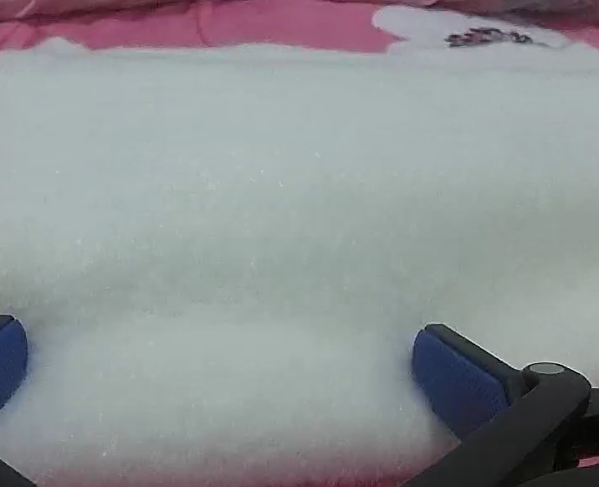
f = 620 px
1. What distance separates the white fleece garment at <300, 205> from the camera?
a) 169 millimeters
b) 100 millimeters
a
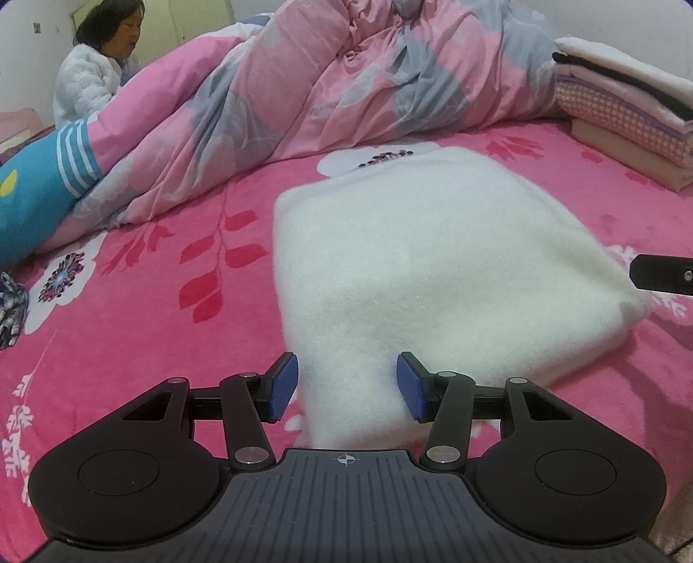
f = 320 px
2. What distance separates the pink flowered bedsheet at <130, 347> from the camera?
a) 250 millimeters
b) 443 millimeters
a
